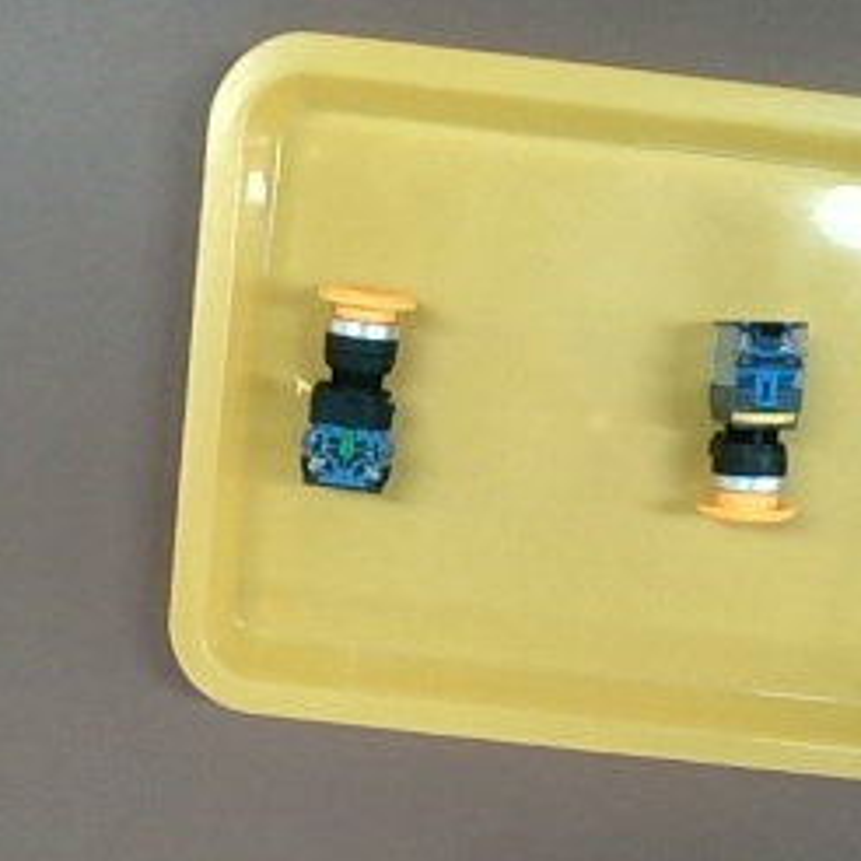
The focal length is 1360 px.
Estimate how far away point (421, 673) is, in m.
0.576
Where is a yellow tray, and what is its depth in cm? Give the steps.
Location: (537, 586)
Edge pixels: (581, 748), (656, 73)
Size in the image = sqrt((656 - 581)^2 + (748 - 73)^2) = 679 px
Real size: about 26.6 cm
Distance = focal length * real size / size in the image = 1360 * 26.6 / 679 = 53.3 cm
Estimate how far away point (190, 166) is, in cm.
53.6
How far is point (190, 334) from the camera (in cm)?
52.5
